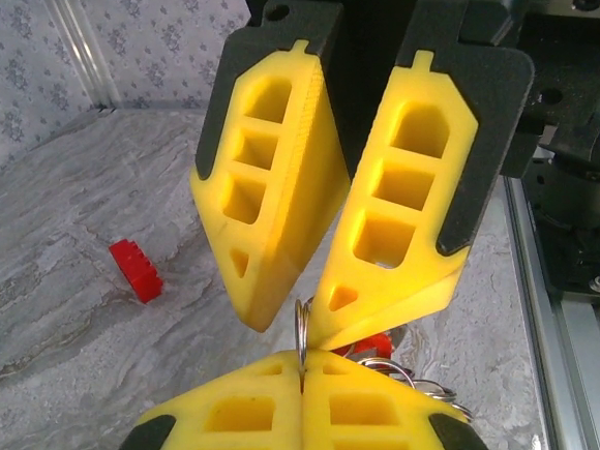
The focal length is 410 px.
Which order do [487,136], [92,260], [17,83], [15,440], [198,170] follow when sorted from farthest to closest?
[17,83], [92,260], [15,440], [198,170], [487,136]

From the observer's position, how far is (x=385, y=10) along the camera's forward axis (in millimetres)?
96

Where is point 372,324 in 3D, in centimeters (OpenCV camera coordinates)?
(1.5, 2.0, 8.3)

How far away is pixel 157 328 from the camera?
0.351 metres

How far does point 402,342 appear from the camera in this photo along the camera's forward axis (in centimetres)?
31.5

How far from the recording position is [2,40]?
626 millimetres

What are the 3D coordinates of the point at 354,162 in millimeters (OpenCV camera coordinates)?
(18, -21, 135)

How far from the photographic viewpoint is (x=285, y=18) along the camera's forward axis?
3.88 inches

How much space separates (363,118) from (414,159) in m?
0.054

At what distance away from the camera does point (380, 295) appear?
0.080m

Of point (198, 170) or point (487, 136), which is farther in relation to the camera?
point (198, 170)

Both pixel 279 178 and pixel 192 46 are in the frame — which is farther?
pixel 192 46

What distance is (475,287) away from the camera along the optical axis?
34.6 centimetres

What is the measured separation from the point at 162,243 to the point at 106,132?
341 millimetres

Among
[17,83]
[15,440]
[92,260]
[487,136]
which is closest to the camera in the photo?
[487,136]

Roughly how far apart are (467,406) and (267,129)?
0.851ft

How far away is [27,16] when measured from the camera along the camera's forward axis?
0.661m

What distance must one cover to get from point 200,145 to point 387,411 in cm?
7.1

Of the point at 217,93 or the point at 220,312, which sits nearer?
the point at 217,93

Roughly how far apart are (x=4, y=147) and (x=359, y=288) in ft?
2.483

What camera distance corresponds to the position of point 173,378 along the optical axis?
12.32 inches

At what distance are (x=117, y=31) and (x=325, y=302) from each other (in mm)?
818

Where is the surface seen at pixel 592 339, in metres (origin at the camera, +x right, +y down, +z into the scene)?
(0.215, 0.085, 0.300)
